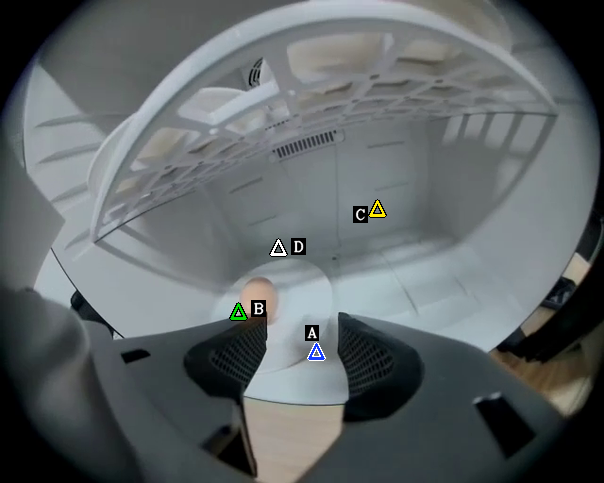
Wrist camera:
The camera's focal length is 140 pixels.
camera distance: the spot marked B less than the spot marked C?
yep

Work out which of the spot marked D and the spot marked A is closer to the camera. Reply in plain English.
Depth-wise, of the spot marked D and the spot marked A, the nearer is the spot marked A.

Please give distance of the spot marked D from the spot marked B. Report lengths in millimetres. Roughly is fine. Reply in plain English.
The spot marked B lies at a distance from the spot marked D of about 120 mm.

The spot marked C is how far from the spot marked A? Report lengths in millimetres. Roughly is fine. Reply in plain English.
distance from the spot marked A to the spot marked C is roughly 203 mm

